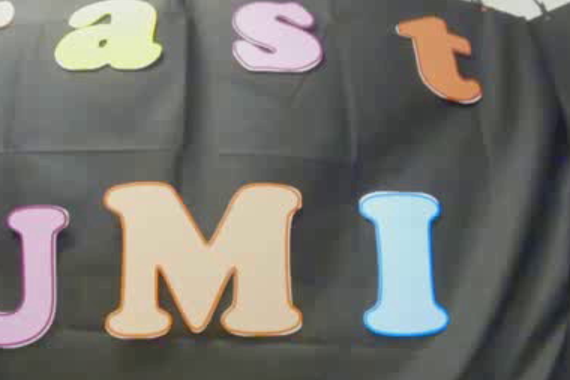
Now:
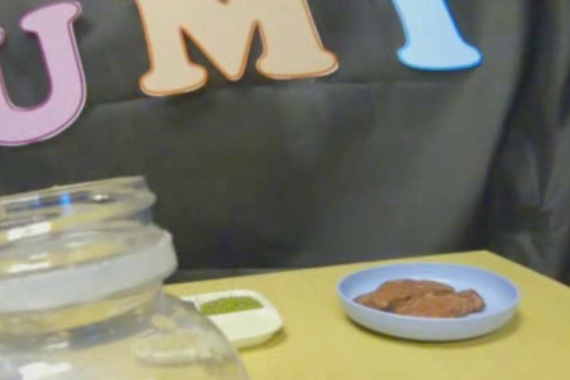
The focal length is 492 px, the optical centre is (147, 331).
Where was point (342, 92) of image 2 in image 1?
[298, 352]
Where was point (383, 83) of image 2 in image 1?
[340, 345]
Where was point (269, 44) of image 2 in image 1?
[239, 296]
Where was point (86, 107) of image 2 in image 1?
[51, 328]
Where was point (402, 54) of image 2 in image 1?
[368, 317]
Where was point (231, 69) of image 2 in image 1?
[196, 320]
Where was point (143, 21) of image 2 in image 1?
[123, 250]
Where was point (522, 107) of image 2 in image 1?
[475, 371]
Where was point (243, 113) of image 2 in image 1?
[198, 363]
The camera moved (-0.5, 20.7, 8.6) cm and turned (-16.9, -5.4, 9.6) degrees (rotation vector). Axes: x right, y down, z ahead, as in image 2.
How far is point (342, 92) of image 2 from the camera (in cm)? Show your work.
Match in image 1: (298, 352)
Lens distortion: too large to triangulate
Estimated depth ≈ 66.5 cm
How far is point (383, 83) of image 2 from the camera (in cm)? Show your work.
Match in image 1: (340, 345)
Lens distortion: too large to triangulate
Estimated depth ≈ 63.8 cm
